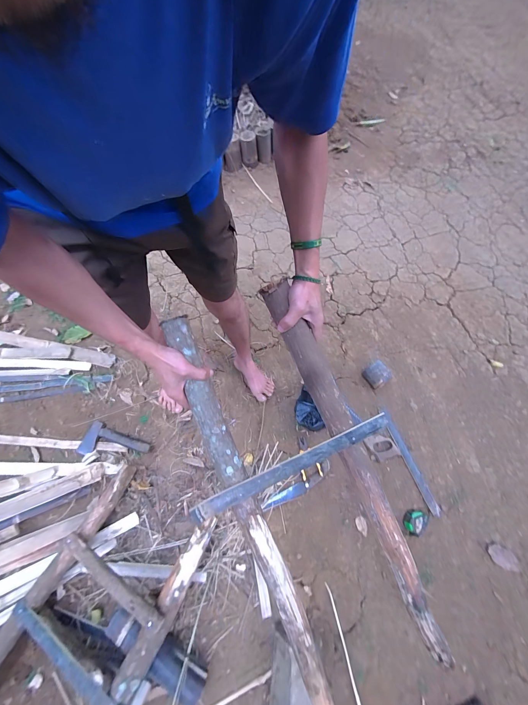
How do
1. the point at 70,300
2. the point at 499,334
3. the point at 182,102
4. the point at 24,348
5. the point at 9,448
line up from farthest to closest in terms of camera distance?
the point at 499,334 → the point at 24,348 → the point at 9,448 → the point at 70,300 → the point at 182,102

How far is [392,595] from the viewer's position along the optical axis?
90.6 cm

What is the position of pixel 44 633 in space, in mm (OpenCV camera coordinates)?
(-601, 764, 729)

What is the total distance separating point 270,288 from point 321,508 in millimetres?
868

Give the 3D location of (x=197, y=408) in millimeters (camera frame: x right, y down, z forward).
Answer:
(-122, 100, 494)

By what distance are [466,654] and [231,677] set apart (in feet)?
2.353

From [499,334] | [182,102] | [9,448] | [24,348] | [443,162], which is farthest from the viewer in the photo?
[443,162]

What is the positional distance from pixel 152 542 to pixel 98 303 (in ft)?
2.997

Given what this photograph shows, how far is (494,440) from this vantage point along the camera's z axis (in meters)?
1.116

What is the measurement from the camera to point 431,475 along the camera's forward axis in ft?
3.497

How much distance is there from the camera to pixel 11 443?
1.052 metres

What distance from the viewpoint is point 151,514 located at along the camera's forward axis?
3.185ft

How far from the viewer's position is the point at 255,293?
1360 millimetres

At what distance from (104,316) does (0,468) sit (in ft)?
3.522

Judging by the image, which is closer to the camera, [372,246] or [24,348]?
[24,348]

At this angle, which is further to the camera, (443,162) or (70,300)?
(443,162)

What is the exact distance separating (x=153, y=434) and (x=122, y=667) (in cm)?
62.3

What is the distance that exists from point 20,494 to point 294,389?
108.0 cm

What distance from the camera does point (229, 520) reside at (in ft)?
3.111

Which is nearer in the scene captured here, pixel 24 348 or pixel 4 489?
pixel 4 489

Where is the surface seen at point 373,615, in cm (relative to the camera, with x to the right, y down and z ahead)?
(34.8, 84.1, 89.3)

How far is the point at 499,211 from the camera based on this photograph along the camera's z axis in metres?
1.627

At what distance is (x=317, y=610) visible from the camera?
88.3 centimetres
